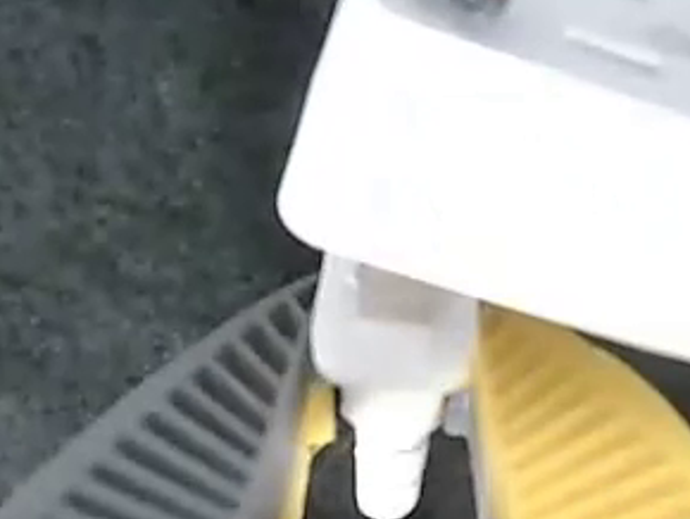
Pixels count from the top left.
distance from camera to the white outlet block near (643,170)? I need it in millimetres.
80mm

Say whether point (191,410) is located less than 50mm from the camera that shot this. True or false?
false

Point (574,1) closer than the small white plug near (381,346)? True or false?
true

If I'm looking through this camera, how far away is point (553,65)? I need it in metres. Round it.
0.08m

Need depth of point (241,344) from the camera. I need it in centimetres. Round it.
11cm

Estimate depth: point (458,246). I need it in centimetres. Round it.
9cm

